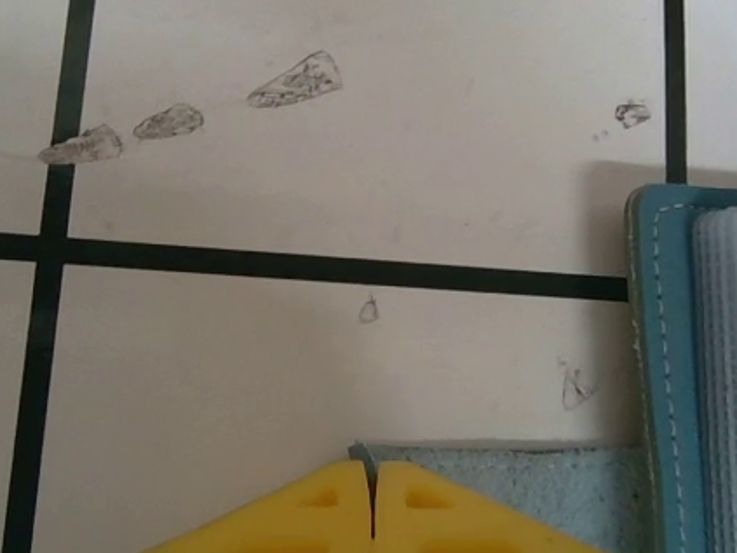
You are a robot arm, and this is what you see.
pixel column 596, row 464 observed depth (centimeters)	10.9
3D distance between pixel column 626, row 220 and pixel column 568, row 140 (centimeters)	1.6
lens-to-pixel column 314, row 295 distance (centimeters)	10.6
distance between pixel column 136, row 192 and pixel column 413, row 271 (centimeters)	4.4
distance camera to pixel column 136, row 192 (centimeters)	10.3
depth reading for pixel column 413, row 271 (centimeters)	10.8
lens-to-pixel column 107, row 478 distance (centimeters)	9.9
pixel column 568, row 140 distance from lens (centimeters)	11.4
